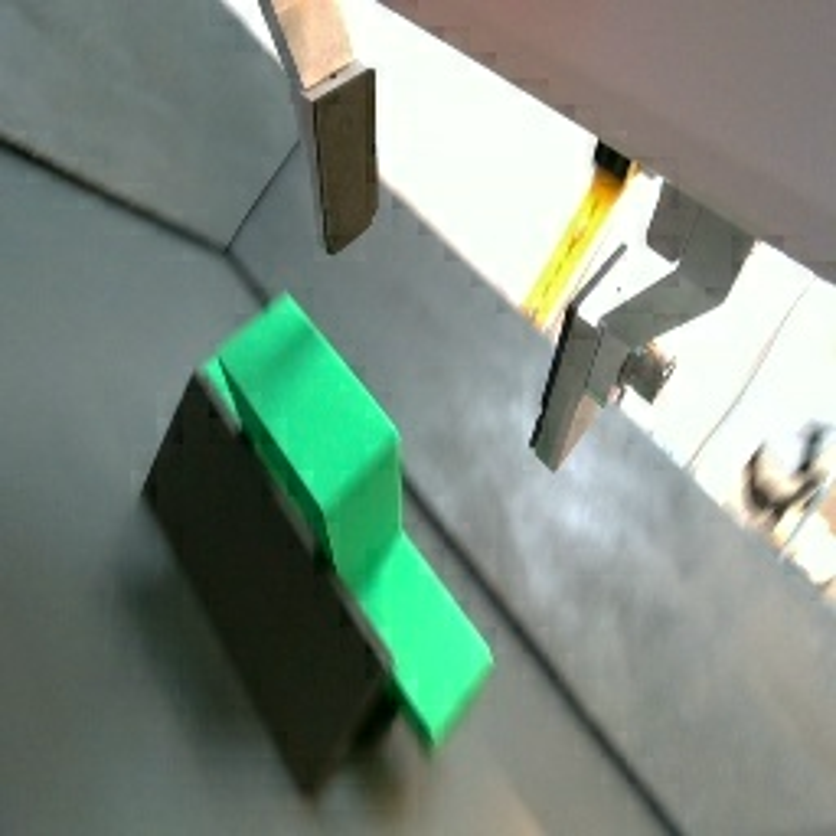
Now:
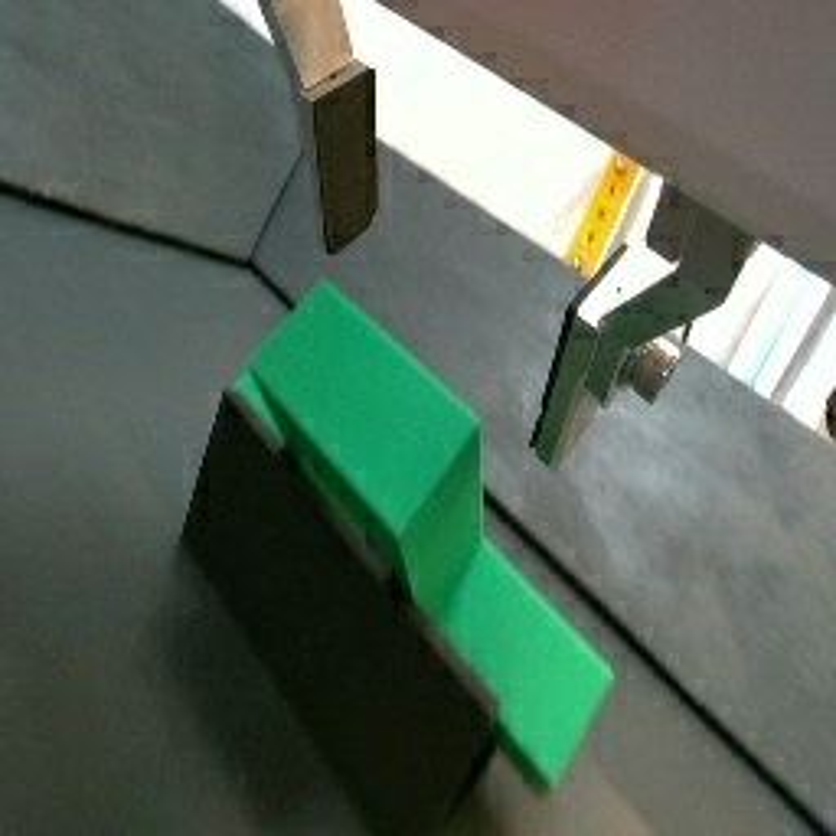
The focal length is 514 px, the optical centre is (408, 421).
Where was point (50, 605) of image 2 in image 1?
[24, 526]
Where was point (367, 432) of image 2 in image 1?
[308, 425]
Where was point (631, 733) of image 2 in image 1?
[524, 730]
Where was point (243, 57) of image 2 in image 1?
[241, 56]
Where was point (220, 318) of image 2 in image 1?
[194, 300]
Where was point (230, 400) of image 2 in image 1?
[197, 380]
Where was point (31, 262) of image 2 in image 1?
[18, 217]
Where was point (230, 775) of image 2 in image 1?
[167, 690]
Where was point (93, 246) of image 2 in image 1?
[78, 210]
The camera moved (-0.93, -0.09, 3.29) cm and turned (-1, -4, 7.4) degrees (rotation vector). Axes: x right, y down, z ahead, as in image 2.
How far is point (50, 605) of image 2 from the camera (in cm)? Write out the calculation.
In image 1: (24, 526)
Lens distortion: small, but non-square pixels can throw off triangulation
Depth by eye ≈ 14.5 cm
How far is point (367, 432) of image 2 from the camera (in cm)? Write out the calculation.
In image 1: (308, 425)
Lens distortion: small
Without the rotation = (308, 425) rotated by (1, 4, -7.4) degrees = (345, 426)
Parallax in x = 345 − 367 = -22 px
Pixels from centre = 345 − 408 = -63 px
Depth = (focal length × move right − pixels from centre × move ahead) ÷ parallax = (514 × (-0.93) − (-63) × 3.29) ÷ (-22) = (-478.02 − (-207.27)) ÷ (-22) = -270.75 ÷ (-22) = 12.3 cm
